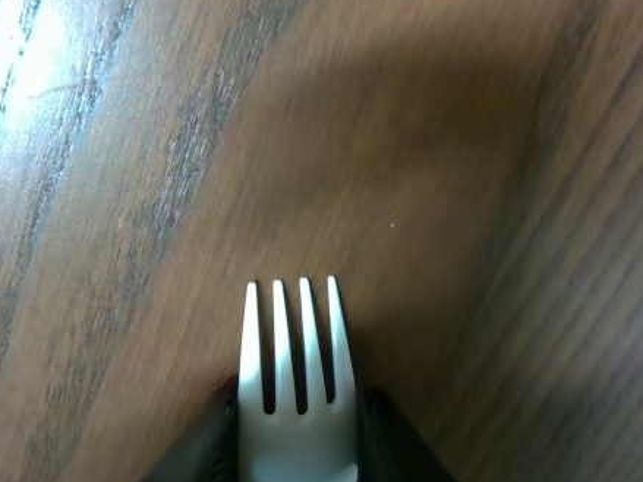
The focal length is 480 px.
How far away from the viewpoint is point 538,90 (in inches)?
3.64

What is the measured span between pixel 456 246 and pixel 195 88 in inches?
2.28

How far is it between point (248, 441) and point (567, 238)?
0.077 metres

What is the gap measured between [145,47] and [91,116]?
14mm

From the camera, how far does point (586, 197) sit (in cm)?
10.2

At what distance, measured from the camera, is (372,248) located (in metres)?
0.093

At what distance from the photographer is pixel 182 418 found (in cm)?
9.2

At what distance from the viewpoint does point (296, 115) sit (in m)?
0.082

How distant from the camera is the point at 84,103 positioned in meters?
0.073

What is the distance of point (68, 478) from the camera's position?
9.0cm

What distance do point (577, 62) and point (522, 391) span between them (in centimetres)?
7.1

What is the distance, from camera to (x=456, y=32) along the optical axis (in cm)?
8.6

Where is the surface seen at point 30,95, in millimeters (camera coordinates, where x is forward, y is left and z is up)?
(71, 46, 23)

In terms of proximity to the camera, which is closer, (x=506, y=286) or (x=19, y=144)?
(x=19, y=144)

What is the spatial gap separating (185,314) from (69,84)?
0.044m

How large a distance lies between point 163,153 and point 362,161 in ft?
0.115

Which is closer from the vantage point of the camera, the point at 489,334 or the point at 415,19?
the point at 415,19

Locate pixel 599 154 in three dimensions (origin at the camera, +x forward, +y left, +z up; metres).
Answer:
(0.100, -0.056, 0.017)

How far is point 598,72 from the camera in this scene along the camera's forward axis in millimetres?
95

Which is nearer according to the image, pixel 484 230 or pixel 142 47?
pixel 142 47

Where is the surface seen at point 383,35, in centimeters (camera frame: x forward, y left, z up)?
(8.3, -1.0, 3.5)
